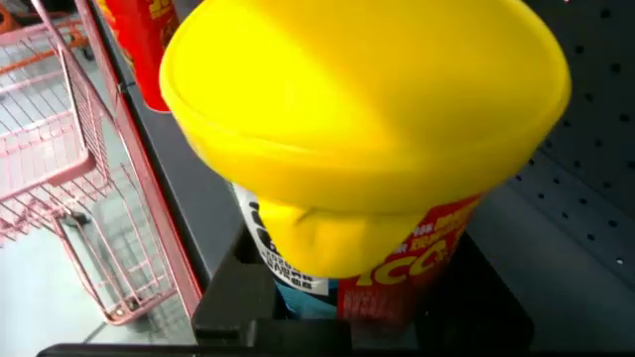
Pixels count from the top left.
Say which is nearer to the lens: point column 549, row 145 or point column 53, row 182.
Looks like point column 549, row 145.
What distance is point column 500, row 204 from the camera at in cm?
About 32.3 centimetres from the camera.
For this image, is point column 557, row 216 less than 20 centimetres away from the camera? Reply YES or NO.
NO
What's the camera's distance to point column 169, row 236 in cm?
Somewhere near 28.7 centimetres.
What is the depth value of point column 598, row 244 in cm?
It's about 28.1 centimetres away.
